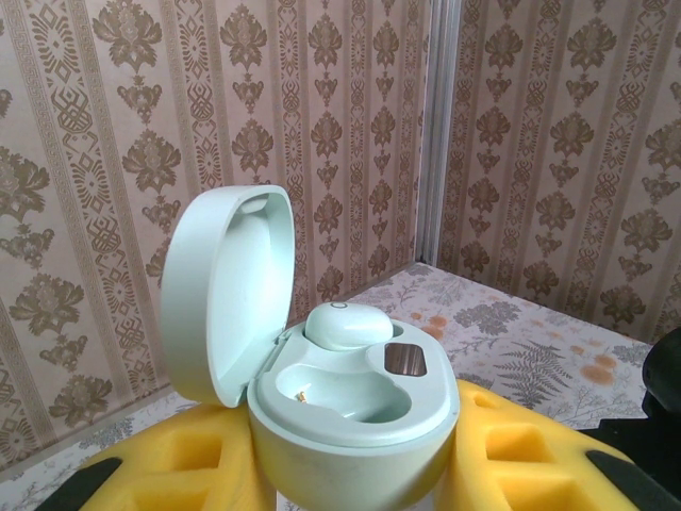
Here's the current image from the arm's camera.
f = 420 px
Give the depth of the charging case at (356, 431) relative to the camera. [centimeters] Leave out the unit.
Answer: 6.2
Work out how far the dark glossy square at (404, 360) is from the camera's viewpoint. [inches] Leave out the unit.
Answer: 3.4
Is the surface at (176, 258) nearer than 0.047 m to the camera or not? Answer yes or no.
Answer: No
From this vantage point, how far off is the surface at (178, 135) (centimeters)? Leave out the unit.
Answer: 50.3
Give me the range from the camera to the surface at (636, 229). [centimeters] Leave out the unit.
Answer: 66.2
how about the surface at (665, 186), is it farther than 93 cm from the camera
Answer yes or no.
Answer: No
